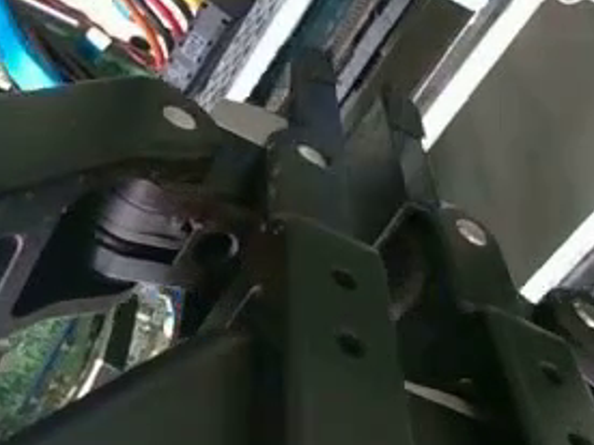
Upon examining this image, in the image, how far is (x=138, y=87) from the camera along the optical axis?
0.112m

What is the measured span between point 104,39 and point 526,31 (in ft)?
0.486

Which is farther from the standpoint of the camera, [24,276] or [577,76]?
[577,76]

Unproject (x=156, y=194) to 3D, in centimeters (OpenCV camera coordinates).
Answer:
(-1.8, -0.4, 10.8)

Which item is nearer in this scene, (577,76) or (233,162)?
(233,162)

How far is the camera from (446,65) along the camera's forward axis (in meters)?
0.181

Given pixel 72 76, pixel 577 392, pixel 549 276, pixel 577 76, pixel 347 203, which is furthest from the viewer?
pixel 72 76

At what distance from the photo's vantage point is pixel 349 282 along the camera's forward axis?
3.64 inches

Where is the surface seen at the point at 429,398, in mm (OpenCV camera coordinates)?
(14, 19, 95)

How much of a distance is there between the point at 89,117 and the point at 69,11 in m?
0.189

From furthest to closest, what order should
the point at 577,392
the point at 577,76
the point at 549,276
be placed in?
the point at 577,76 > the point at 549,276 > the point at 577,392

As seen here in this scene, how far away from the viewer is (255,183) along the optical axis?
11.6cm

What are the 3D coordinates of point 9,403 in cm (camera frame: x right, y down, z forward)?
(-14.9, 9.3, 44.7)

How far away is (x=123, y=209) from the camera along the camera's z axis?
108 mm

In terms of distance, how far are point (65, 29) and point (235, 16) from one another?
15.7 cm

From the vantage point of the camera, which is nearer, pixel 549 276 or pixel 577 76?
pixel 549 276

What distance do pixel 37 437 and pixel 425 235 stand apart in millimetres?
68

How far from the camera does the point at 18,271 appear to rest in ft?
0.321

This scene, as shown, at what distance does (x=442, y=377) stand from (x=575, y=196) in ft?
0.443

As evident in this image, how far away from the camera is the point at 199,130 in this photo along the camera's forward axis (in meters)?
0.111

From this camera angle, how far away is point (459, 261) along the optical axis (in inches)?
4.56

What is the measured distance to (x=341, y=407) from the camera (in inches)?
2.92
